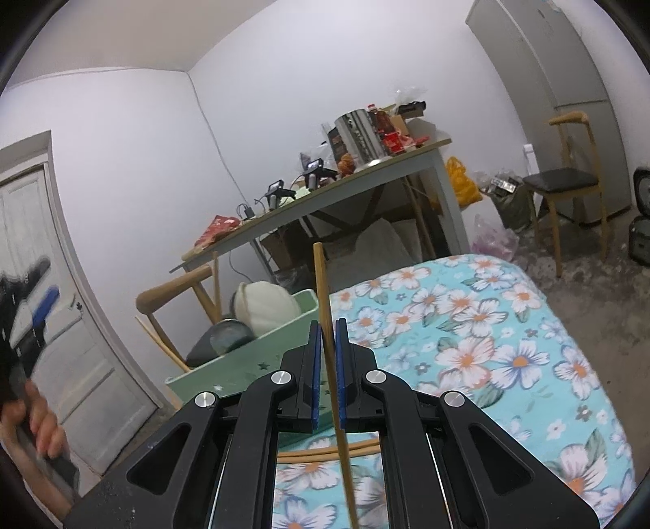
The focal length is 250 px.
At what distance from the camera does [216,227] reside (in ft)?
3.579

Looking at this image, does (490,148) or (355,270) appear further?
(490,148)

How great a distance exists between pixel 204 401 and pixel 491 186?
1772 mm

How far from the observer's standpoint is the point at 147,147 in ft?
4.557

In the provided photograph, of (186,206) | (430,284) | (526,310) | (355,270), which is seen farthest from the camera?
(186,206)

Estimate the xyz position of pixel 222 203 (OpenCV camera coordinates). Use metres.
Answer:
(-0.985, -0.574, 2.046)

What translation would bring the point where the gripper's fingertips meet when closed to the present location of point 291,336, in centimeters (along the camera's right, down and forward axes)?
(-3.5, 2.2, 7.6)

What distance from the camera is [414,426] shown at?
5.4 cm

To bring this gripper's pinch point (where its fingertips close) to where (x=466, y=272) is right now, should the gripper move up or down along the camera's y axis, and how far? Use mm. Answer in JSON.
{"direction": "up", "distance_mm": 29}

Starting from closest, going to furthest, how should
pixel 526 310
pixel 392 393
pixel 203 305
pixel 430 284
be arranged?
pixel 392 393
pixel 526 310
pixel 430 284
pixel 203 305

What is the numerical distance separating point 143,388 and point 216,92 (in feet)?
8.694

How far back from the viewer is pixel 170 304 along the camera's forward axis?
1393mm

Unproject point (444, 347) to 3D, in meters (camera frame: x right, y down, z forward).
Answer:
(0.131, 0.093, 0.261)

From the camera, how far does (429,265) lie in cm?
43.0

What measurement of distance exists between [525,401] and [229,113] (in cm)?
264.4

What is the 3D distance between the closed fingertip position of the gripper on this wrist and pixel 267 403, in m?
0.068

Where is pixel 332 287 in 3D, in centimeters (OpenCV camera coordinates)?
(0.2, 8.9, 112.4)

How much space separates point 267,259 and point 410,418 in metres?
1.715

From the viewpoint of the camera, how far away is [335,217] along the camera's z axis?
5.632 feet

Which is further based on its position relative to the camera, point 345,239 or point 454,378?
point 345,239

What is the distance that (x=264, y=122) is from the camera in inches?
73.68

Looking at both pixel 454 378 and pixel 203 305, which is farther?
pixel 203 305

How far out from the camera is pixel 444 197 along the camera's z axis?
0.587 m

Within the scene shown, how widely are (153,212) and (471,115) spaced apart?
7.851ft

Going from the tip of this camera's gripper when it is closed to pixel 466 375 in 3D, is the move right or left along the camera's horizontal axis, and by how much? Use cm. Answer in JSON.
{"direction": "right", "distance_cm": 13.6}

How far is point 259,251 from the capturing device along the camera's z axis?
153.4cm

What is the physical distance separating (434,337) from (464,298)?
86 mm
